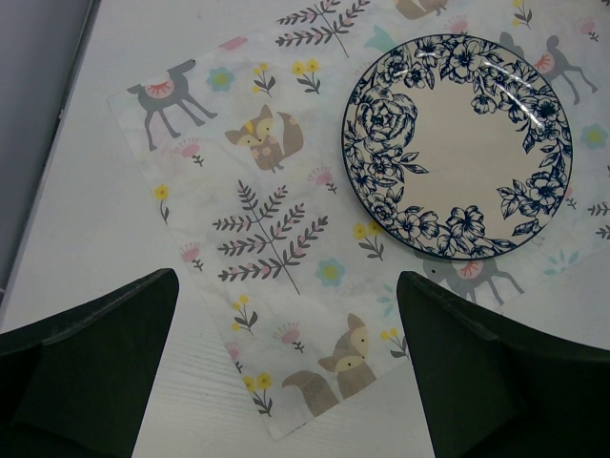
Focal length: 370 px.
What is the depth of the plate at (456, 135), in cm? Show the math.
True size ≈ 21.3 cm
Edges: (342, 146), (571, 146)
Size in the image = 571 - 342 = 229 px
Depth = focal length × true size / size in the image = 370 × 21.3 / 229 = 34.4 cm
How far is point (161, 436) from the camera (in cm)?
31.9
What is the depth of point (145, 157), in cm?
34.8
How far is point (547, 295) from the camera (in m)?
0.35
